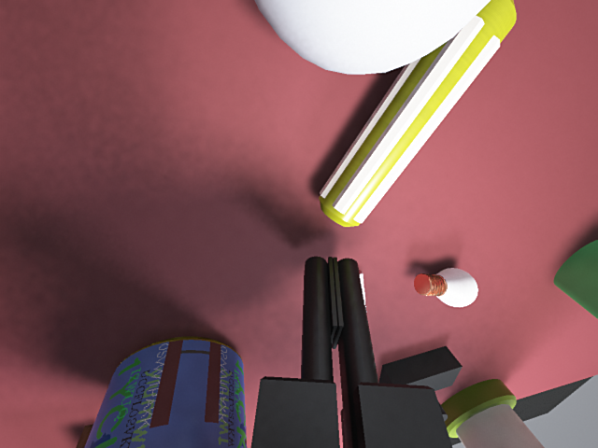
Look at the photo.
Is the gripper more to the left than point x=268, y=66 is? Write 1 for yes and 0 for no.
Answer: 0
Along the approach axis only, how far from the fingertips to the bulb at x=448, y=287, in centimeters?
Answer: Estimated 1.1 centimeters.
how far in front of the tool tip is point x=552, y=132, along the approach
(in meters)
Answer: 0.052 meters in the pointing direction.
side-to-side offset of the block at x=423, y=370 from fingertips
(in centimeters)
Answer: My estimate is 8.3 centimeters right.
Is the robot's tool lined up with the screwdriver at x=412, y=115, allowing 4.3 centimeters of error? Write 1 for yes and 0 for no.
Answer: 0
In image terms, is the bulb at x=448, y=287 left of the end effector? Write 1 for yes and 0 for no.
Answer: 0
